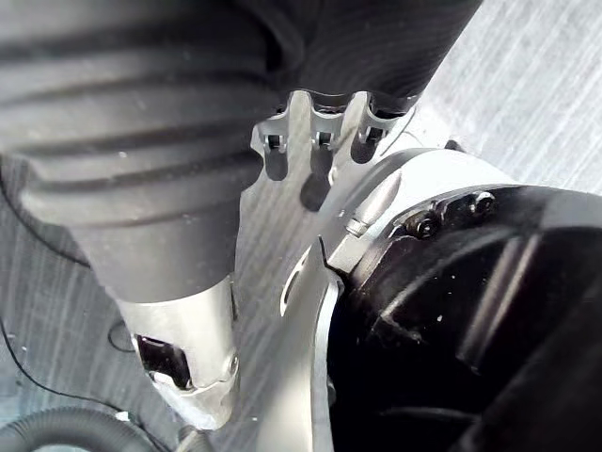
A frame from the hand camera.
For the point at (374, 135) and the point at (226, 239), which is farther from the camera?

point at (374, 135)

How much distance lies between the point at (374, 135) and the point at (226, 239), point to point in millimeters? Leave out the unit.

117

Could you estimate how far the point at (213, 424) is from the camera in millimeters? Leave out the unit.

73

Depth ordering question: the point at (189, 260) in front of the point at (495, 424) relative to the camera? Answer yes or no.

Yes

